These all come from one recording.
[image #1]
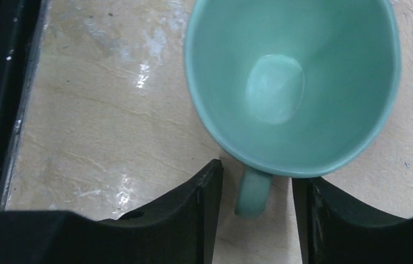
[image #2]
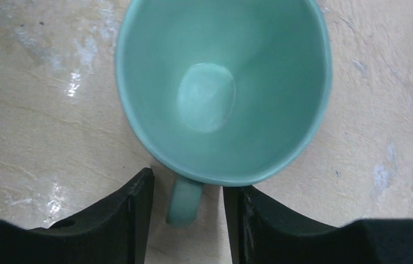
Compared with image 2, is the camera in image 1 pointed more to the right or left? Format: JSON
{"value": "left"}
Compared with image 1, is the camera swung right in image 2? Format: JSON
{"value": "yes"}
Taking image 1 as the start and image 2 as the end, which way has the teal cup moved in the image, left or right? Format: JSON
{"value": "left"}
